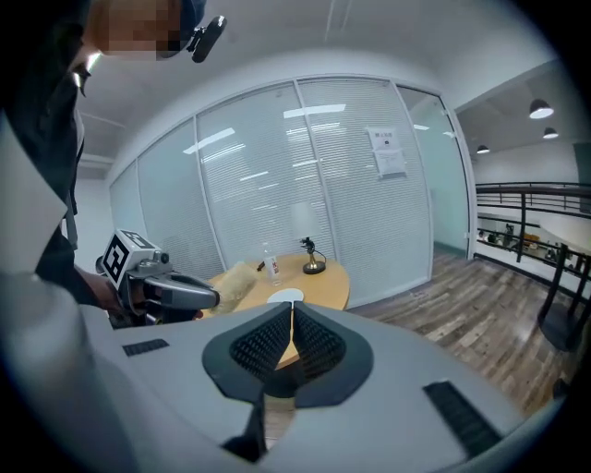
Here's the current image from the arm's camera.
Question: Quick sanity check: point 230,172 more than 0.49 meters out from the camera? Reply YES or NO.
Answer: YES.

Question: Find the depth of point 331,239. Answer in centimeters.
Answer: Estimated at 124.3 centimeters.

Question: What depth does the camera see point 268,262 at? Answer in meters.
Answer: Maybe 0.679 meters.

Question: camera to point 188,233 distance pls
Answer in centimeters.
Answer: I'd estimate 126.2 centimeters.

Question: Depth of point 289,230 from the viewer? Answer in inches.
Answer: It's roughly 48.6 inches from the lens.

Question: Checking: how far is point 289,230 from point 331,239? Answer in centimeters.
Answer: 38.6 centimeters

